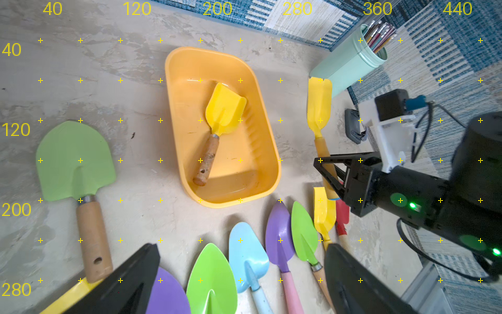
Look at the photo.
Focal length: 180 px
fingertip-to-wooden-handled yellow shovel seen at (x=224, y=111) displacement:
Left by 3.4 centimetres, up by 0.4 centimetres and forward by 26.3 centimetres
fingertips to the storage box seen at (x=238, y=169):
23.3 centimetres
